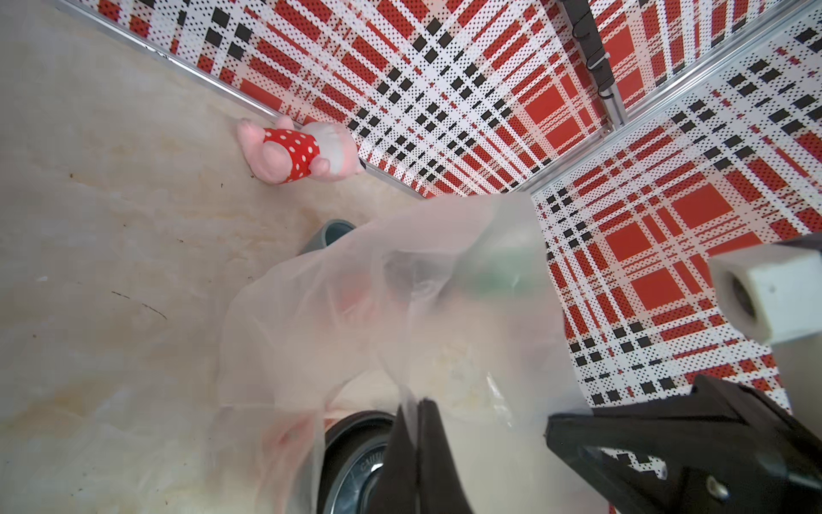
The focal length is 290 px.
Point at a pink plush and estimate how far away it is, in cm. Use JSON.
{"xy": [287, 154], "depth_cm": 38.0}
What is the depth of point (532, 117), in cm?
67.7
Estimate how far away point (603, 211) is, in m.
0.719
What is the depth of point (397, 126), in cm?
64.2
